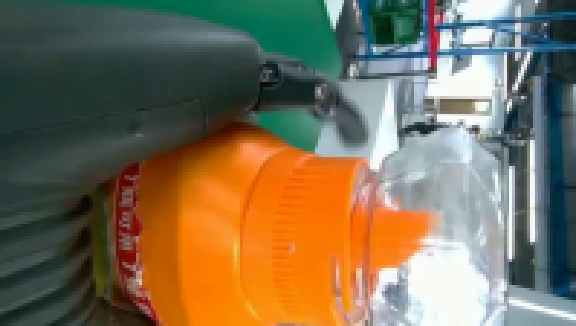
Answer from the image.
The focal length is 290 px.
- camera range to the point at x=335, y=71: 73 cm
